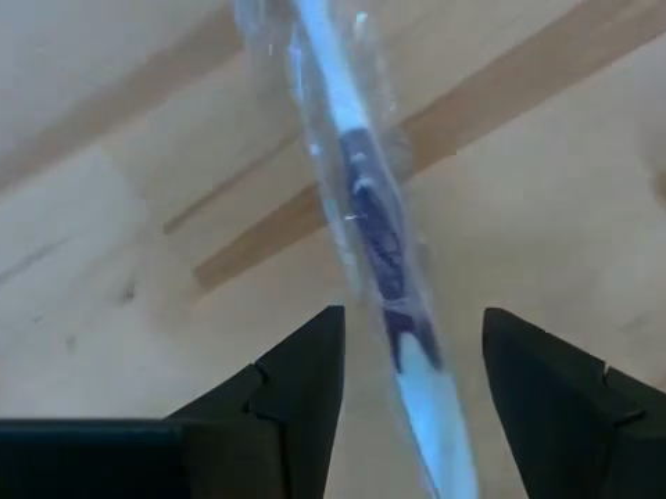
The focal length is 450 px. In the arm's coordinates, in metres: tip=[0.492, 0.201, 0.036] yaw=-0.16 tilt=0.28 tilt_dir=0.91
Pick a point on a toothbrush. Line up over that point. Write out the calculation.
Toothbrush: at (425, 380)
Spot straight below the gripper: (409, 328)
Offset right in the picture ≈ 0.004 m
Offset up in the picture ≈ -0.014 m
Picture right, in the arm's axes = (cos(yaw), sin(yaw)) = (cos(-0.16), sin(-0.16)) = (0.987, -0.159)
Picture up, in the arm's axes = (-sin(yaw), cos(yaw)) = (0.159, 0.987)
Move = offset right × picture right + offset up × picture up = 0.004 × (0.987, -0.159) + (-0.014) × (0.159, 0.987) = (0.002, -0.014) m
Goal = tip + move = (0.492, 0.201) + (0.002, -0.014) = (0.494, 0.187) m
Length of the move = √(0.002² + (-0.014)²) = 0.014 m
Already lined up (within 0.02 m)? 0.014 < 0.02, so yes
